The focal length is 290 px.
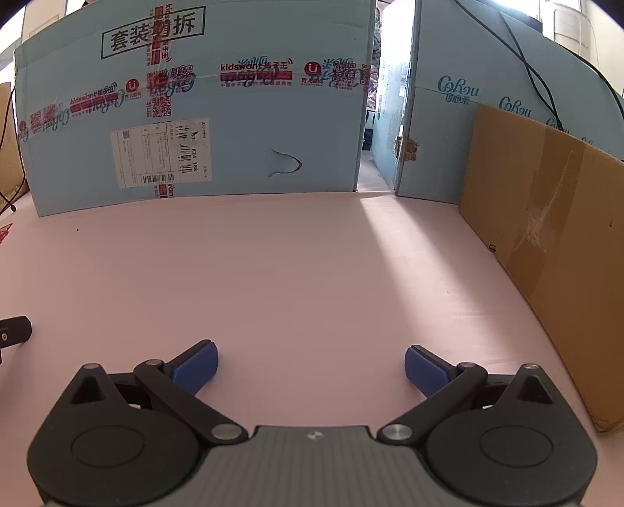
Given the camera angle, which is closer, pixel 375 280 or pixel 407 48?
pixel 375 280

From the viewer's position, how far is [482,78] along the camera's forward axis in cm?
23.5

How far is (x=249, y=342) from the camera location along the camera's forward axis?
0.161 metres

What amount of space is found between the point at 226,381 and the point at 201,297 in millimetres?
69

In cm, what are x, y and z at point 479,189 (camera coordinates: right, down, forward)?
(17.8, -9.7, 27.0)

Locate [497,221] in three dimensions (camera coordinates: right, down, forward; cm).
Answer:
(17.8, -5.6, 24.0)

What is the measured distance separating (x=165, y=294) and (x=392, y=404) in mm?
161

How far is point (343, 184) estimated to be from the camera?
32.7cm

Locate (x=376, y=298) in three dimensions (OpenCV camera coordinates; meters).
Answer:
(0.042, 0.013, 0.197)

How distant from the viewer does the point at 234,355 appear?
0.153 metres

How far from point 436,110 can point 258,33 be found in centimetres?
20.9

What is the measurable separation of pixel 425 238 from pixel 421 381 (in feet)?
0.595

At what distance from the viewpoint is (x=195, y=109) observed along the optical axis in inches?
10.00

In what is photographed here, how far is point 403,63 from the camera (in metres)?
0.258

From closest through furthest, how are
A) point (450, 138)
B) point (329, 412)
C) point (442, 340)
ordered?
1. point (329, 412)
2. point (442, 340)
3. point (450, 138)

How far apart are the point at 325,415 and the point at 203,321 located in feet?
0.306

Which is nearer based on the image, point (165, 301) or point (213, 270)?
point (165, 301)

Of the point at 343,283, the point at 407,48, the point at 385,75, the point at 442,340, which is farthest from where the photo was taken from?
the point at 385,75

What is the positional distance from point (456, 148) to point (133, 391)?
36.9 cm

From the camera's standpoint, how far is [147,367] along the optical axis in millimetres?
81

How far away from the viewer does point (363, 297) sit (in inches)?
7.71

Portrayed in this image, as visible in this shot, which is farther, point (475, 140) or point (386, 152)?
point (386, 152)

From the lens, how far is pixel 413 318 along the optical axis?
182 millimetres
